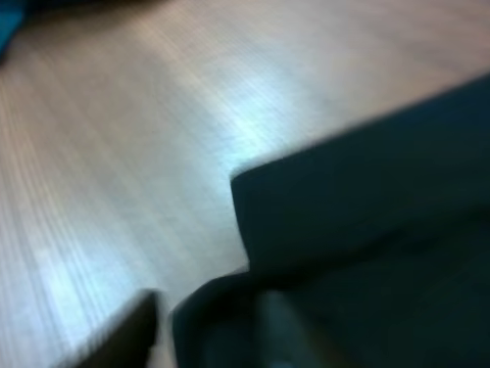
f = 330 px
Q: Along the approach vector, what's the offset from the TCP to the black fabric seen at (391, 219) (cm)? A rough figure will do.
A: 6 cm forward.
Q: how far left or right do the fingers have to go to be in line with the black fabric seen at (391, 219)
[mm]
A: 79 mm to the right, more or less.
